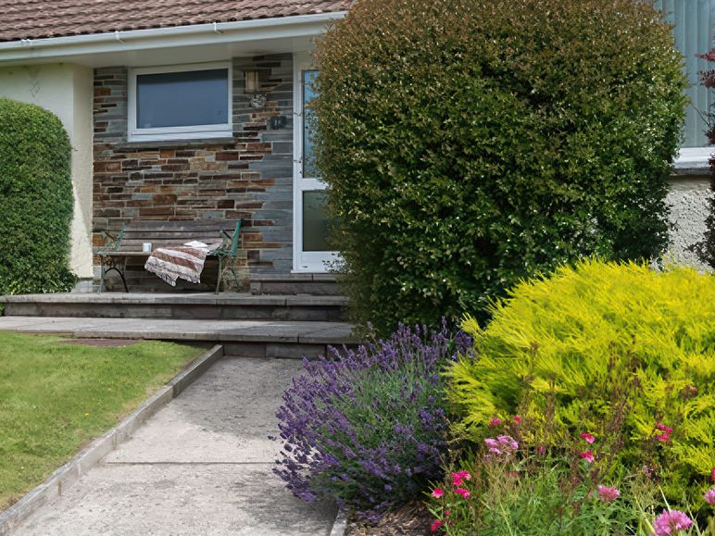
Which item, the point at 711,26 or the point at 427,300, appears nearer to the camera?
the point at 427,300

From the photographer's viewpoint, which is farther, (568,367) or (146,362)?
(146,362)

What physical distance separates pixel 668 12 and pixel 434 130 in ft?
12.3

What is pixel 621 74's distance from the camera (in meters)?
5.20

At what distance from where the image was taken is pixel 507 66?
205 inches

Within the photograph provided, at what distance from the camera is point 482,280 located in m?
5.42

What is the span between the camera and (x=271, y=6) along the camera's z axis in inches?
422

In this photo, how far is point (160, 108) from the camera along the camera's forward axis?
12.0 meters

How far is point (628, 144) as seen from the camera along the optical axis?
5.19m

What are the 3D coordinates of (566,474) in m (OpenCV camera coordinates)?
(0.77, 0.76, 3.30)

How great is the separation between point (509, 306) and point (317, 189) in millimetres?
6902

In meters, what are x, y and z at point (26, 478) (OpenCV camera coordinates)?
(-1.85, 1.17, 5.13)

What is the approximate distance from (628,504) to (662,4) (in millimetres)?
5836

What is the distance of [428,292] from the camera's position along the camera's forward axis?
18.0 feet

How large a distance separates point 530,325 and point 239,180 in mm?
7881

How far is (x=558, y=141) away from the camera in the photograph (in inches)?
203

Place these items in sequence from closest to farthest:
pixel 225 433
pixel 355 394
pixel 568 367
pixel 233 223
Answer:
pixel 568 367
pixel 355 394
pixel 225 433
pixel 233 223

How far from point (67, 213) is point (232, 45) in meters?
3.03

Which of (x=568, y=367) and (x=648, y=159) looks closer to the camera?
(x=568, y=367)

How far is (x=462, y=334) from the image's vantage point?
5.45 metres

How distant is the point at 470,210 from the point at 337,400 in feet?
4.64

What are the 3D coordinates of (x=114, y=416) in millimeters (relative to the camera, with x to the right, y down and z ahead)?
(-1665, 1012, 6266)

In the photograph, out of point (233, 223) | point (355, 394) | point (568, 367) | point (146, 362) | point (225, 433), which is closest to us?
point (568, 367)
